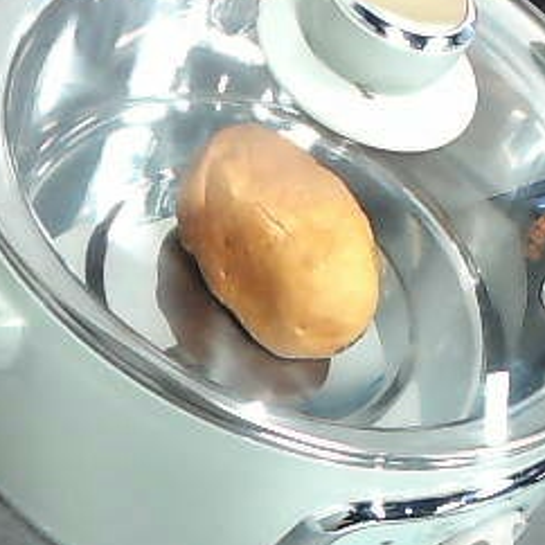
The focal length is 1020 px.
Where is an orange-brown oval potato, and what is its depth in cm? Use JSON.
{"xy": [275, 233], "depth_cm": 35.3}
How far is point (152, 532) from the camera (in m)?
0.31
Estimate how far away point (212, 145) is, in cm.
37.0
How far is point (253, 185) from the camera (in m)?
0.36
